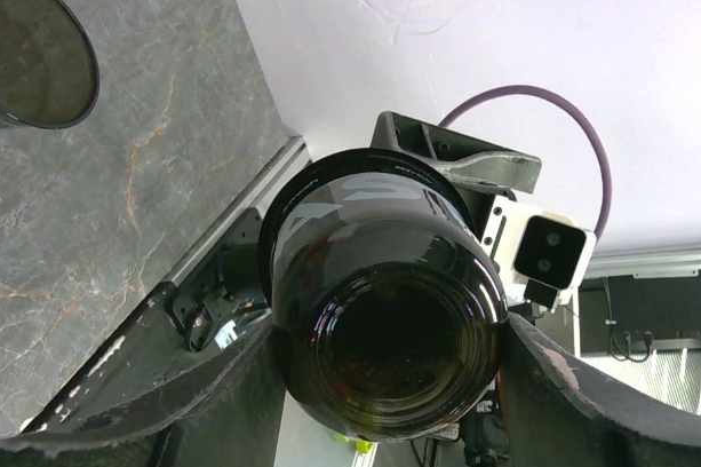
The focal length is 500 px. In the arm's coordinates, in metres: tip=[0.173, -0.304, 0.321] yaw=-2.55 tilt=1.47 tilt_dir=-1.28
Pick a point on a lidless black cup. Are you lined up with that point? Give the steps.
Lidless black cup: pixel (1, 65)
Going straight down, the gripper lands: left of the picture
Gap right in the picture ≈ 0.019 m
Gap up in the picture ≈ 0.202 m
Picture right, in the arm's axes = (cos(yaw), sin(yaw)) = (cos(-2.55), sin(-2.55)) = (-0.830, -0.558)
Picture up, in the arm's axes = (-sin(yaw), cos(yaw)) = (0.558, -0.830)
Move = gap right × picture right + gap up × picture up = 0.019 × (-0.830, -0.558) + 0.202 × (0.558, -0.830) = (0.097, -0.178) m
New position = tip + move = (0.173, -0.304) + (0.097, -0.178) = (0.270, -0.482) m
Length of the move = √(0.097² + (-0.178)²) = 0.203 m
Lined up (within 0.02 m)? 0.203 ≥ 0.02, so no
